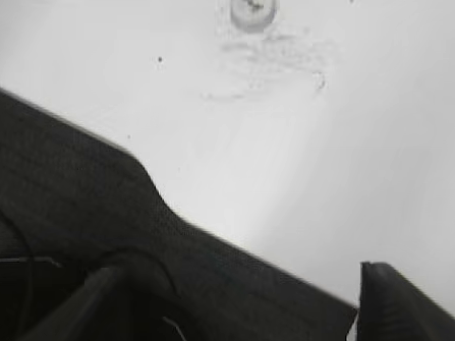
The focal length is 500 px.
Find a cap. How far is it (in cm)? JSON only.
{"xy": [254, 5], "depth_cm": 34.0}
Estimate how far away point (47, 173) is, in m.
1.135
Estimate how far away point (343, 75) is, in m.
0.331
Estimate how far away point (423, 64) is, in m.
0.332
